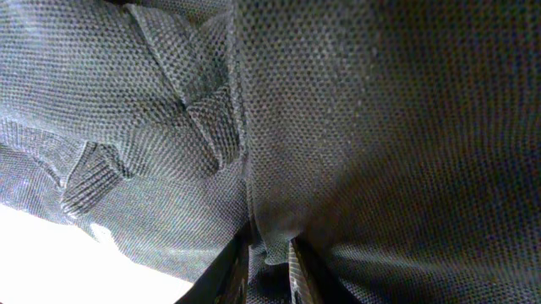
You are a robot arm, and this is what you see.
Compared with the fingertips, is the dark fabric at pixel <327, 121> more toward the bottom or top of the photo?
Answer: top
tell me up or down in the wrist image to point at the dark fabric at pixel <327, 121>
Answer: up
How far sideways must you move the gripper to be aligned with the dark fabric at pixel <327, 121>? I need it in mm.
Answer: right 15
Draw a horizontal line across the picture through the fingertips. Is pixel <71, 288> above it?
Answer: no
